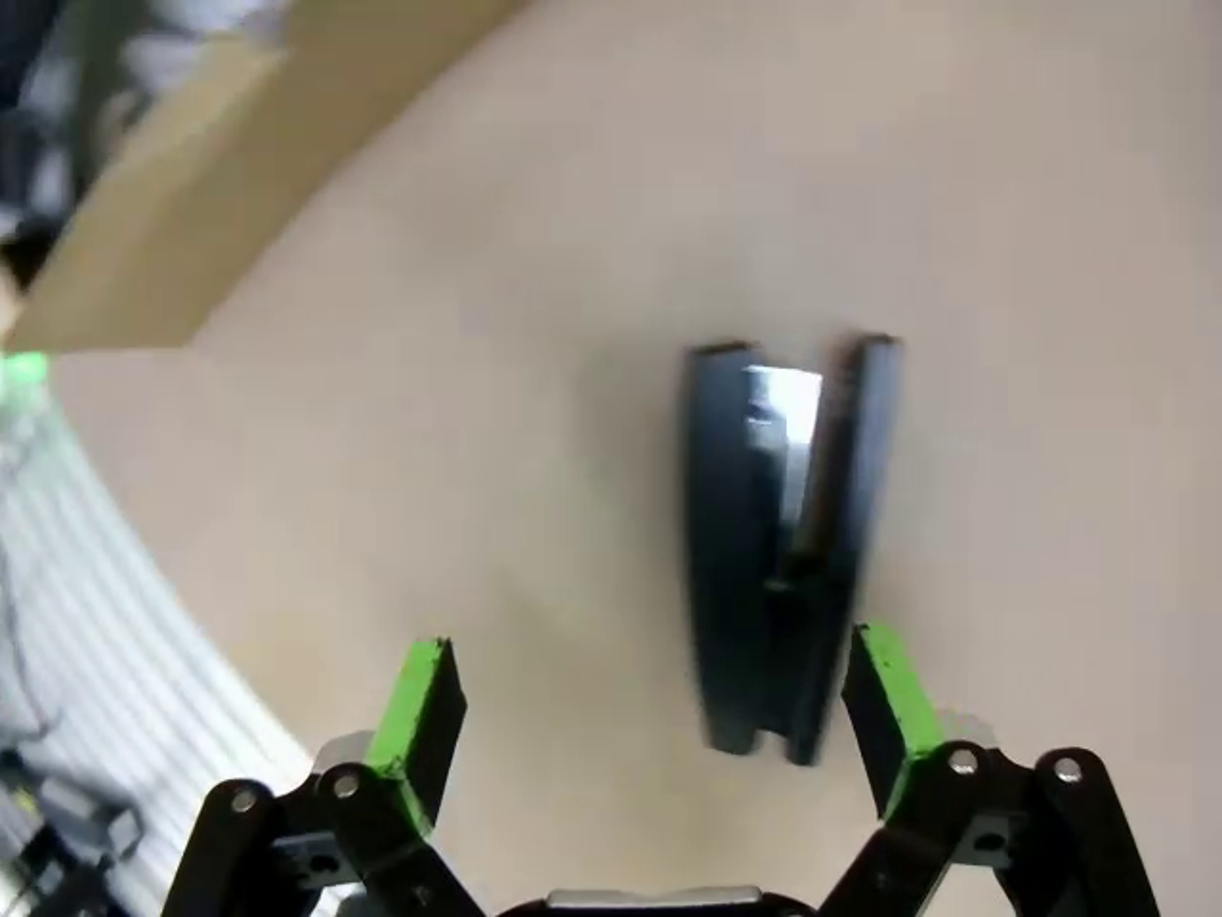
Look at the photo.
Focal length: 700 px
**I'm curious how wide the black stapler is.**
Approximately 5 centimeters.

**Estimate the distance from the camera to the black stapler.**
It's roughly 18 centimeters from the lens.

